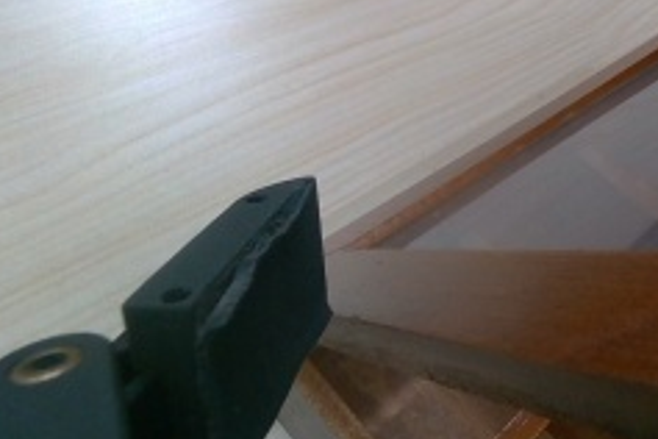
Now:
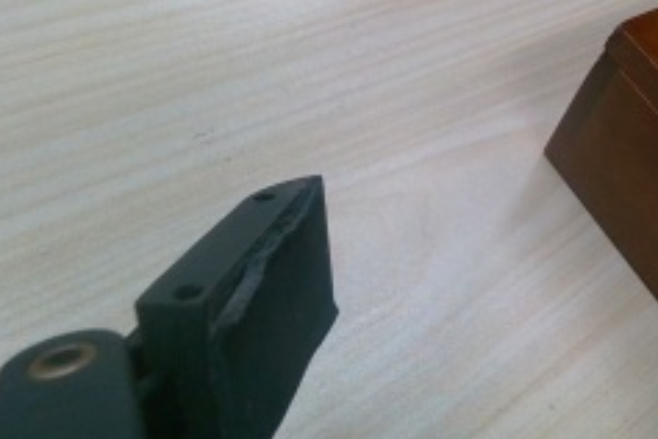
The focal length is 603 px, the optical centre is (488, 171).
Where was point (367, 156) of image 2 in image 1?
hidden
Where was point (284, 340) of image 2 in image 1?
on the gripper
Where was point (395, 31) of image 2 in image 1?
[120, 276]
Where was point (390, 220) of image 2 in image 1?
out of view
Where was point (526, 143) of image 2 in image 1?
hidden
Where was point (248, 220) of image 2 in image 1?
on the gripper
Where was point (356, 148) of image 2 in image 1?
hidden
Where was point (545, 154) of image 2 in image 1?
hidden
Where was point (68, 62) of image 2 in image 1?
out of view
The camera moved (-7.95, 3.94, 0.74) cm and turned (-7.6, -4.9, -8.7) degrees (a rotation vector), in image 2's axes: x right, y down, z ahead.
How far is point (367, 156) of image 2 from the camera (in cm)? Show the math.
Same point in image 1: hidden, so can't triangulate
Depth ≈ 18.6 cm
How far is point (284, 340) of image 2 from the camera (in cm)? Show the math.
Same point in image 1: it moves with the camera, so can't triangulate
Depth ≈ 7.8 cm
